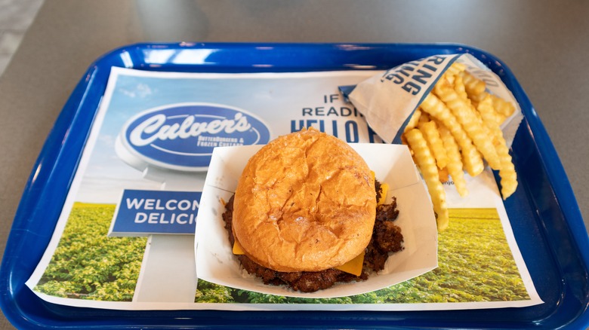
Depth estimate for the crinkle cut fry at pixel 499,148, please.

Approx. 15.1 inches

Depth estimate for the burger at pixel 310,215, please.

Approx. 12.2 inches

Depth estimate for the paper fry bag at pixel 413,89, please.

Approx. 15.8 inches

Depth estimate for the ground beef patty at pixel 331,276, please.

Approx. 12.3 inches

Depth estimate for the point at 536,188, please.

Approx. 15.3 inches

Depth estimate for the point at 492,236, please.

Approx. 14.4 inches

